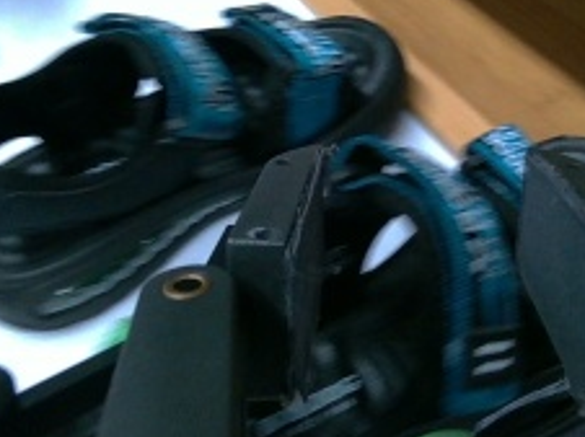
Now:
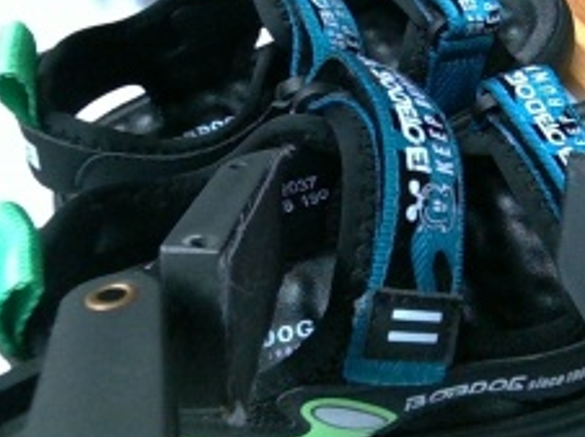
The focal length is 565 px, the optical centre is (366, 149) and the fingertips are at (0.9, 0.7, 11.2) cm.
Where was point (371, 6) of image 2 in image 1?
[241, 56]
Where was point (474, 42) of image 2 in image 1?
[325, 81]
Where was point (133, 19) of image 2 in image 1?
[30, 78]
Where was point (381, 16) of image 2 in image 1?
[248, 64]
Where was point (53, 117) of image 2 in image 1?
out of view
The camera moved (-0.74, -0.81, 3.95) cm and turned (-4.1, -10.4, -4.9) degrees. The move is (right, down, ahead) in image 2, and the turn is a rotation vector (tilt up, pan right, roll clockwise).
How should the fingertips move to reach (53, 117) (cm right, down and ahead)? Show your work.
In image 1: out of view, so can't triangulate
Depth by eye: about 13.6 cm
Right of the camera = (x - centre x) * depth / focal length = (53 - 366) * 13.6 / 565 = -7.5 cm
Down from the camera = (y - centre y) * depth / focal length = (117 - 149) * 13.6 / 565 = -0.8 cm
Offset = (right, down, depth) - fingertips = (-7.5, -0.8, 13.6) - (0.9, 0.7, 11.2) = (-8.4, -1.5, 2.4) cm
Between the fingers? no
